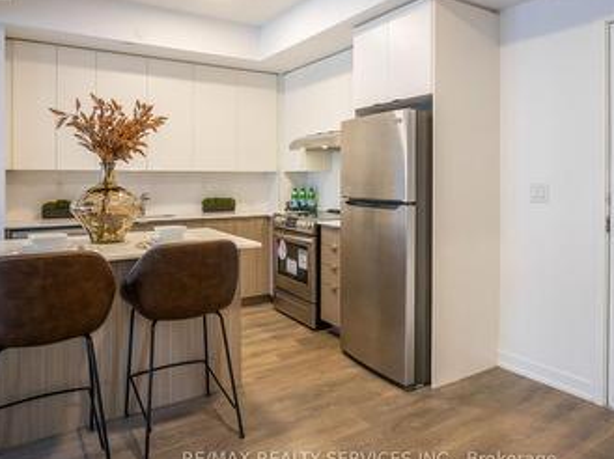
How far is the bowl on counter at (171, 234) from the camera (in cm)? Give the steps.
Opposite edges: (151, 235), (186, 232)
Actual size ≈ 19.4 cm
Size in the image = √((186 - 151)² + (235 - 232)²) = 35 px
Focal length ≈ 470 px
Distance = focal length × actual size / size in the image = 470 × 19.4 / 35 = 260.5 cm
